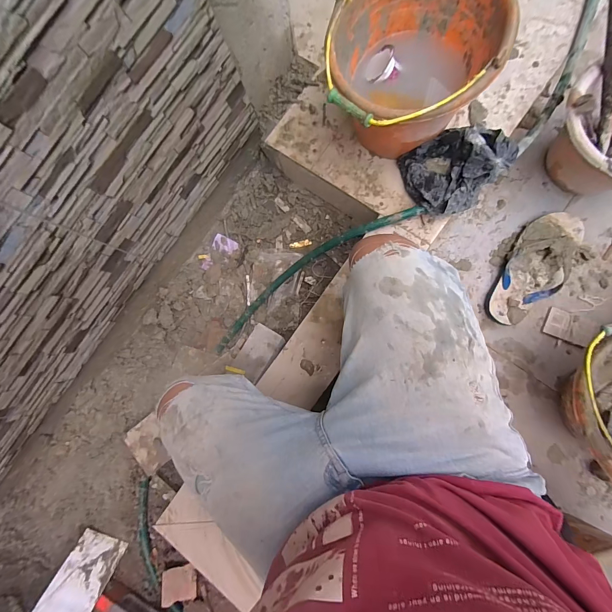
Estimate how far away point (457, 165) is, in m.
0.537
